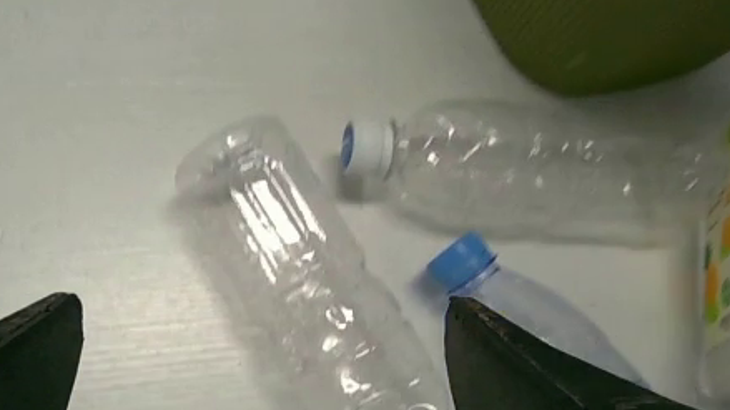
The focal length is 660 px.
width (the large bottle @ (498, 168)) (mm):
77
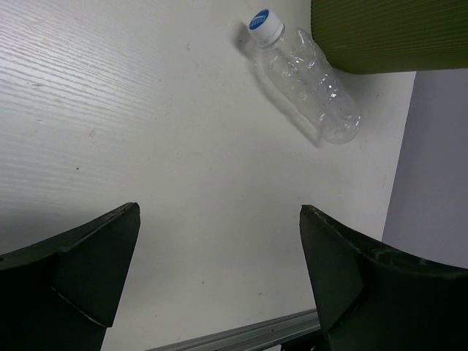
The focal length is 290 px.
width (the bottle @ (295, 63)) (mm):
62
